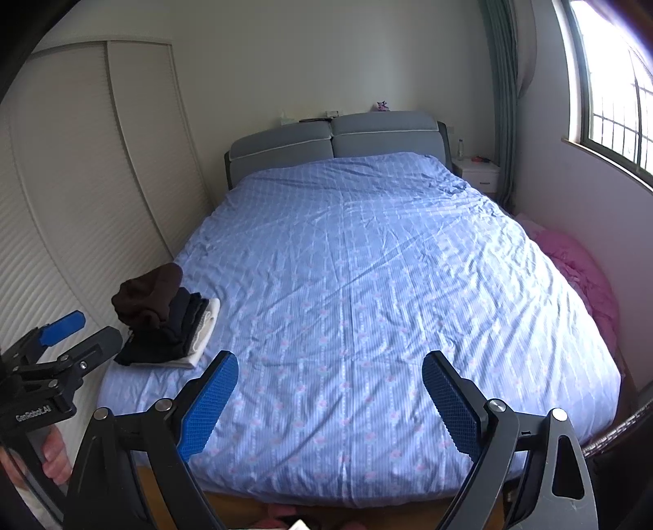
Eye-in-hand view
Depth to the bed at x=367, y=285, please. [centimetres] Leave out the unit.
74.8
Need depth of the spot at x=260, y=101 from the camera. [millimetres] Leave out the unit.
1829
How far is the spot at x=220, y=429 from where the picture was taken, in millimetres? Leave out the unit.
465
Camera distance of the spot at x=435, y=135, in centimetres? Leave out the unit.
174.8
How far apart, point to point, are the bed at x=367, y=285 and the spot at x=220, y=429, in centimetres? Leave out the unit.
57.2
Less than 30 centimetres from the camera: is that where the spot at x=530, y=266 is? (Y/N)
N
